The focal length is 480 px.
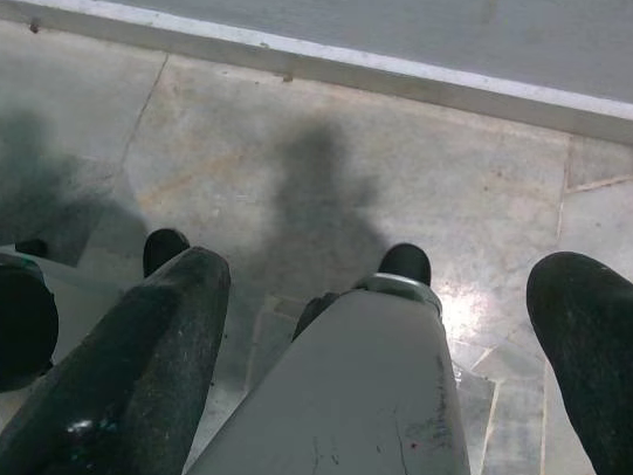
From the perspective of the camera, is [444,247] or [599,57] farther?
[444,247]

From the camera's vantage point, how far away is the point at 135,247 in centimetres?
67.9

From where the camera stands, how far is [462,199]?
0.614 m

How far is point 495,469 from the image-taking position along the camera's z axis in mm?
593

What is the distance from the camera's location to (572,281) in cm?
8.6

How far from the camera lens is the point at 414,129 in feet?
2.045

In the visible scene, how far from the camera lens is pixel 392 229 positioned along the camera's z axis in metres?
0.626

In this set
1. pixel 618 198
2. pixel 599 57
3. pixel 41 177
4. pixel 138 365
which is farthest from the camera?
pixel 41 177

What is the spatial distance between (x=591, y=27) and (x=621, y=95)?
134 millimetres

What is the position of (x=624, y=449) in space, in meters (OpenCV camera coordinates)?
(0.045, 0.031, 0.067)

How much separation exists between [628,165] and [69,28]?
0.768 meters

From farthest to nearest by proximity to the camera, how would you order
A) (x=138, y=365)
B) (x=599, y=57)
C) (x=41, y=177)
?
(x=41, y=177), (x=599, y=57), (x=138, y=365)

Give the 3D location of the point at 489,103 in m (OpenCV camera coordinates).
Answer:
(0.206, -0.159, 0.552)

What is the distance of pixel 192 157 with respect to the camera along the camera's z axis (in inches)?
26.22

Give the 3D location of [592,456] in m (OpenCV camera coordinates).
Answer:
(0.047, 0.037, 0.077)

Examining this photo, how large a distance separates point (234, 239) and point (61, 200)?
0.855ft

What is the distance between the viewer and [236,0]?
0.481m

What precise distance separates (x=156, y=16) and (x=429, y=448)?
584mm

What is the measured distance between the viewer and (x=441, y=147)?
0.619m

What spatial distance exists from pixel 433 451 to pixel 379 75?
19.56 inches

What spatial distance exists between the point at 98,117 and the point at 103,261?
20.4 cm
